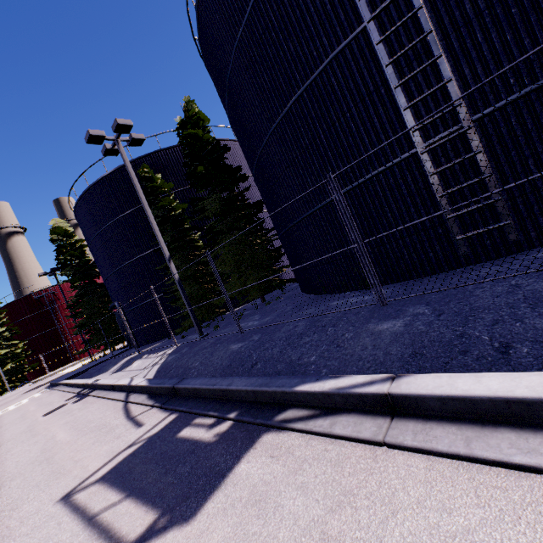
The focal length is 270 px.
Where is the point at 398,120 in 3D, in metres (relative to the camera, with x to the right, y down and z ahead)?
(2.97, -3.54, 6.35)

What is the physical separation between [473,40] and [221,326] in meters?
12.8

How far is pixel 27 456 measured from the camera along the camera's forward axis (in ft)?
21.5

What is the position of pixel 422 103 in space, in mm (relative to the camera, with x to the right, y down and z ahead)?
(3336, -3710, 5980)

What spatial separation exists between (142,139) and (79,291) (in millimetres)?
22164

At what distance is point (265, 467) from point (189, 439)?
1773 mm

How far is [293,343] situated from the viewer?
6559 mm

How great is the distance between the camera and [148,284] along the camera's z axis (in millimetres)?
19250

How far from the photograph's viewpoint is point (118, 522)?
2955mm

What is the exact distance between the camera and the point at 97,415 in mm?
7523

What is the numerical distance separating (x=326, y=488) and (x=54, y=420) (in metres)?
10.8

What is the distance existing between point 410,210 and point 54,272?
32907 millimetres

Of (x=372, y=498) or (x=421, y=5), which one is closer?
(x=372, y=498)

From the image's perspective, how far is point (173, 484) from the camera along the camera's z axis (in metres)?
3.19

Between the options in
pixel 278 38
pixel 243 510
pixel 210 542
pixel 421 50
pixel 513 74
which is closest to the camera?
pixel 210 542

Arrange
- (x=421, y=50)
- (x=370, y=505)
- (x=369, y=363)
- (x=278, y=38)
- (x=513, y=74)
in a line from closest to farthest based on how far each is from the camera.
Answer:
(x=370, y=505)
(x=369, y=363)
(x=513, y=74)
(x=421, y=50)
(x=278, y=38)

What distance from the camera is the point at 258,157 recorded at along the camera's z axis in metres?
10.9

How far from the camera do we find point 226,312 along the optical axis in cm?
1898

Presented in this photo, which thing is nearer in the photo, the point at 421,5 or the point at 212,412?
the point at 212,412

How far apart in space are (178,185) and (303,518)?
19743 millimetres

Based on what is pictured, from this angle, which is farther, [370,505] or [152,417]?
[152,417]

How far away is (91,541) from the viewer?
284cm

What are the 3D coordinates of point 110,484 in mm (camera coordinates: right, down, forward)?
(-2223, 2950, 3754)
